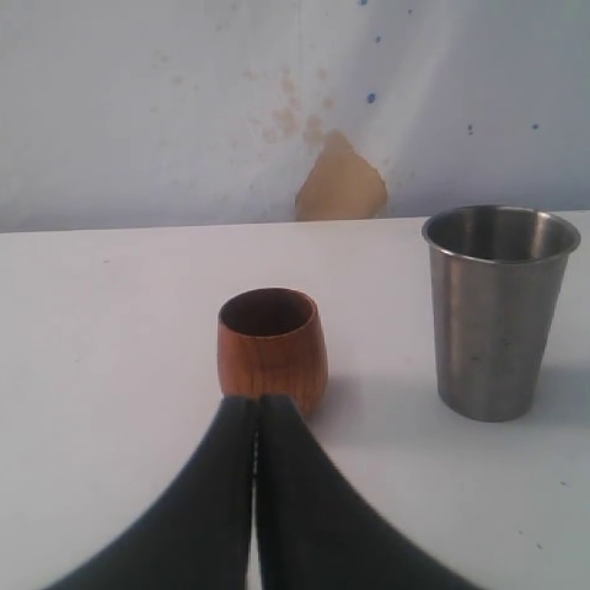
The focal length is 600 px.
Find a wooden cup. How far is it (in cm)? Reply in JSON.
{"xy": [272, 352], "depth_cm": 38.3}
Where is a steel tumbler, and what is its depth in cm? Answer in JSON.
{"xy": [500, 315], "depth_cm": 35.2}
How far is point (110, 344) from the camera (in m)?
0.535
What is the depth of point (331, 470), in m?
0.085
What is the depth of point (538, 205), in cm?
75.0
